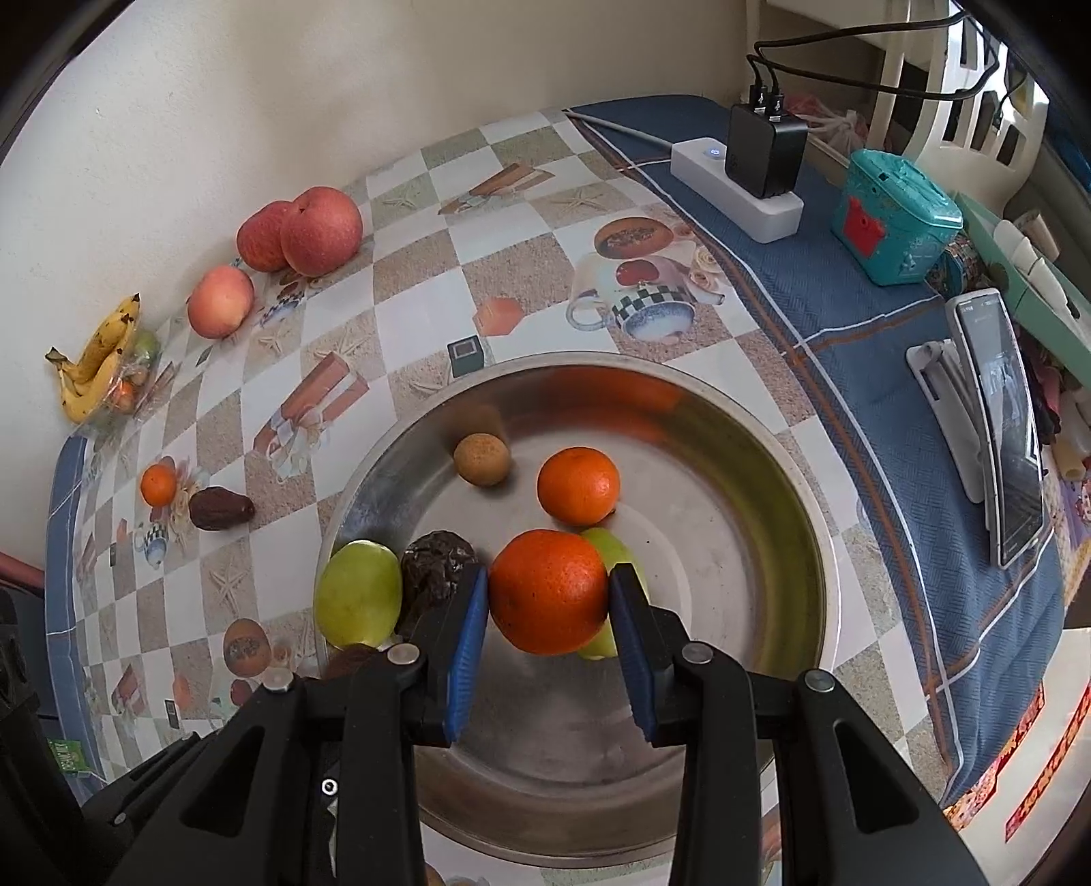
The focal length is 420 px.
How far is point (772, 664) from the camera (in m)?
0.151
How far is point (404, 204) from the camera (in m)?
0.323
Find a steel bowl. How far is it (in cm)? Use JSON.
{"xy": [551, 776], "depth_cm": 15.8}
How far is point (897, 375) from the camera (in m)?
0.192
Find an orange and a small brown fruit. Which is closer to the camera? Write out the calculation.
Orange: at (547, 583), depth: about 11.2 cm
Small brown fruit: at (483, 459), depth: about 19.6 cm
Compare the depths: 11.2 < 19.6
Closer: orange
